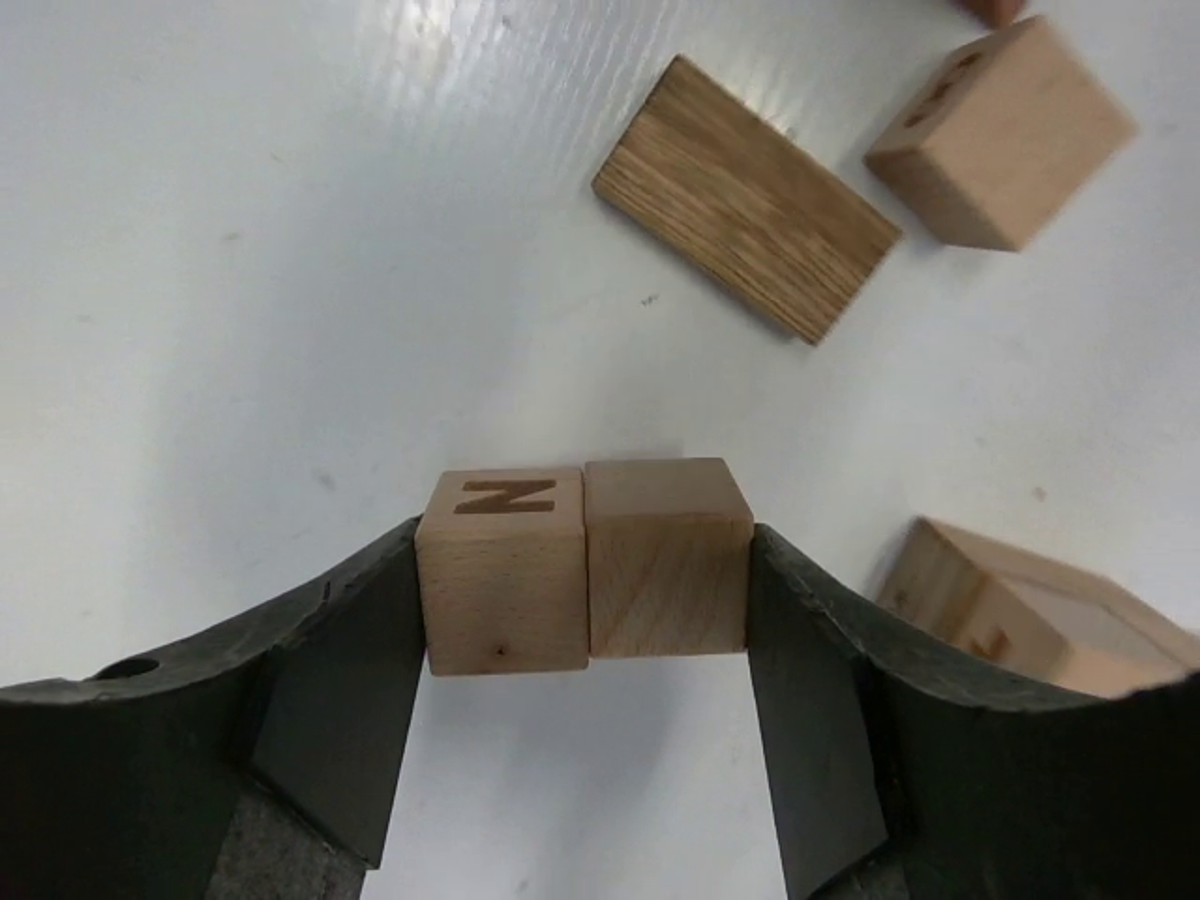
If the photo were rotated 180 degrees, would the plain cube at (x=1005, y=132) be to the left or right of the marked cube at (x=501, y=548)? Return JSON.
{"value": "left"}
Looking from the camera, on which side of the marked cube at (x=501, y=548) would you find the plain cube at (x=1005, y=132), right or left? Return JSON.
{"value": "right"}
